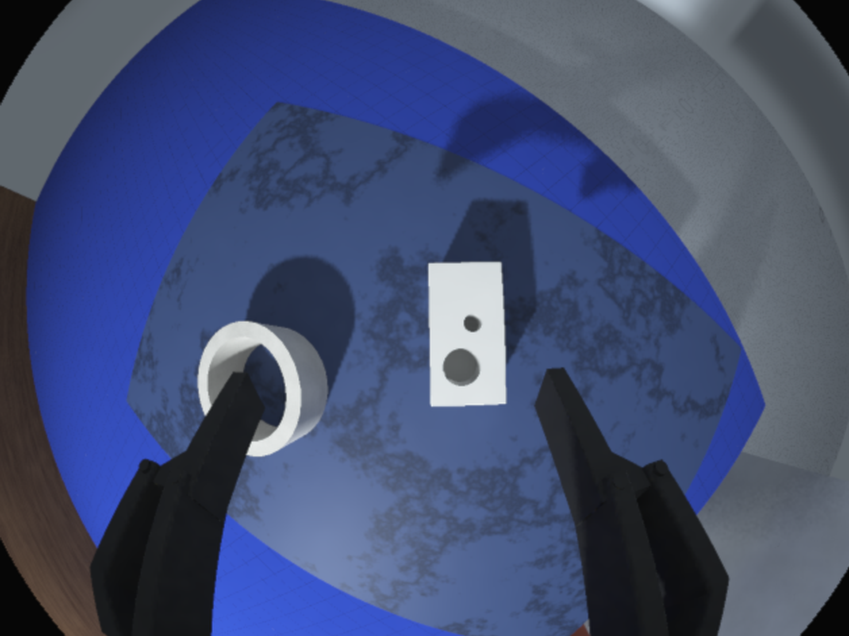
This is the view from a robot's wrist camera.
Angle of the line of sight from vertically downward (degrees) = 7
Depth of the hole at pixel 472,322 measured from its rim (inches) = 0.7
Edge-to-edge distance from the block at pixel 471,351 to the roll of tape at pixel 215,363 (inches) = 3.3
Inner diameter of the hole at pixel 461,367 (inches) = 0.9
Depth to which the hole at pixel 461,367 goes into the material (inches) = 0.9
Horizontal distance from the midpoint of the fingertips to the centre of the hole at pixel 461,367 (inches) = 1.1
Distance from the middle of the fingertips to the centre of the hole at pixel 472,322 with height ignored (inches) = 1.8
